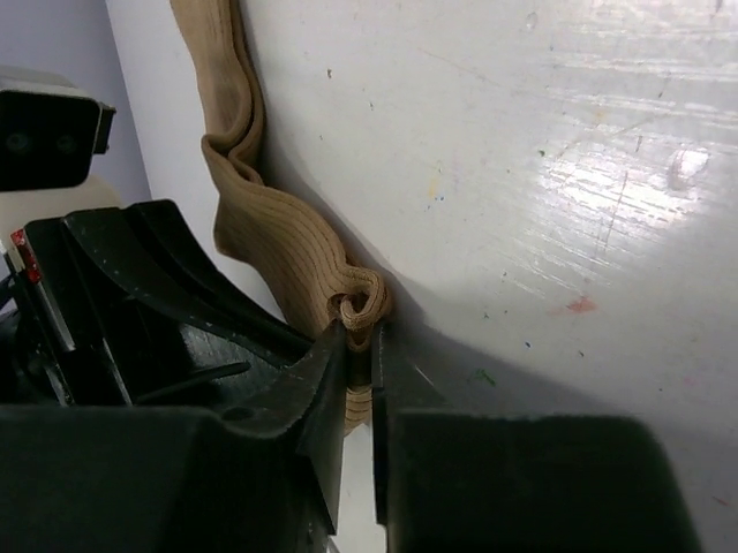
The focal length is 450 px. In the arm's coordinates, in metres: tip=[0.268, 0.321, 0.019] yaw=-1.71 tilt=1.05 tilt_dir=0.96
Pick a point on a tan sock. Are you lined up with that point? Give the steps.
Tan sock: pixel (271, 236)
Where the gripper would land if lowered straight down: (387, 321)
Error right in the image ≈ -0.052 m
Error up in the image ≈ 0.018 m
Image right, in the arm's axes = (cos(yaw), sin(yaw)) = (cos(-1.71), sin(-1.71)) = (-0.139, -0.990)
Image up, in the arm's axes = (-sin(yaw), cos(yaw)) = (0.990, -0.139)
Move = error right * image right + error up * image up = -0.052 * (-0.139, -0.990) + 0.018 * (0.990, -0.139) = (0.025, 0.049) m
New position = tip + move = (0.268, 0.321) + (0.025, 0.049) = (0.293, 0.370) m
Length of the move = sqrt(0.025^2 + 0.049^2) = 0.055 m
Lined up (within 0.02 m)? 0.055 >= 0.02, so no
